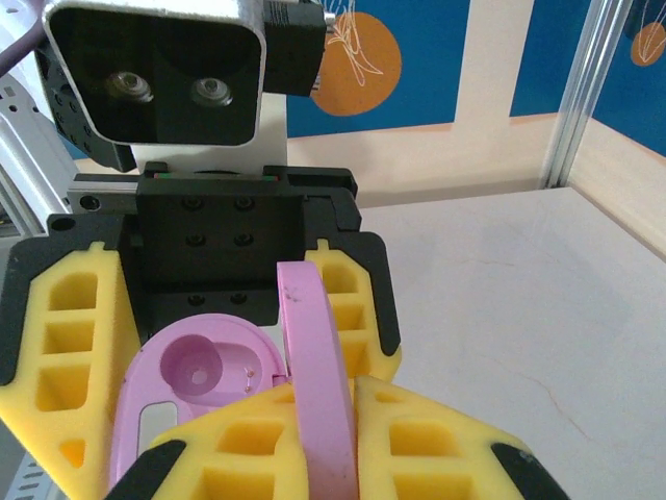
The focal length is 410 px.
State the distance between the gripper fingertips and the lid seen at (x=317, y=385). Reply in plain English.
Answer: About 3.1 centimeters straight-line.
